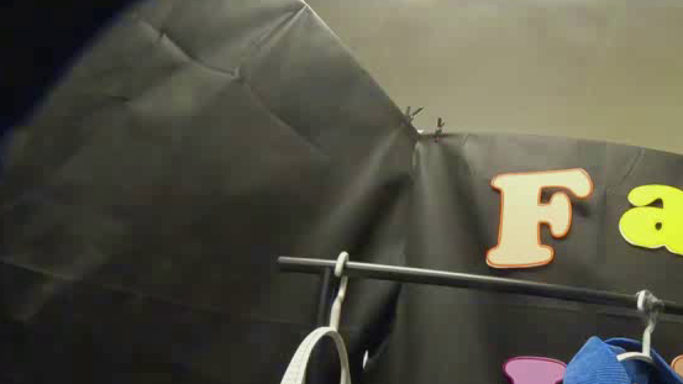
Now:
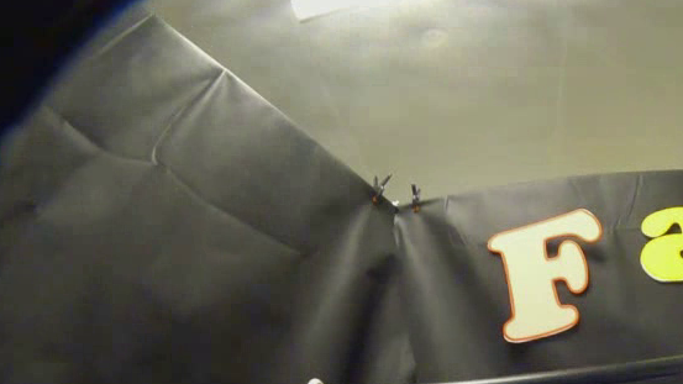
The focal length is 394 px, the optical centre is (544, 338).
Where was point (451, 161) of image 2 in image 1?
[480, 100]
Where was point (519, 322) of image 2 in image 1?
[501, 251]
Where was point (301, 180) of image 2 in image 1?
[349, 103]
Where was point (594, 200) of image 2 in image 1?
[594, 164]
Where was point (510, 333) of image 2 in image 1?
[492, 259]
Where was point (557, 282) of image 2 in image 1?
[542, 224]
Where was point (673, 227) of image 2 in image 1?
[656, 202]
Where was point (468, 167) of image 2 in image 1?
[495, 109]
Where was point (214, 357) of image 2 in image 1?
[249, 234]
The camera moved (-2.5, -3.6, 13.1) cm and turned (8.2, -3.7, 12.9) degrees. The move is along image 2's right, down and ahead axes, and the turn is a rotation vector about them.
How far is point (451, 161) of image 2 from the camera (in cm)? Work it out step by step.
In image 1: (480, 100)
Lens distortion: too large to triangulate
Estimated depth: about 207.2 cm
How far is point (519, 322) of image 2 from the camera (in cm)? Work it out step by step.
In image 1: (501, 251)
Lens distortion: too large to triangulate
Estimated depth: about 81.7 cm
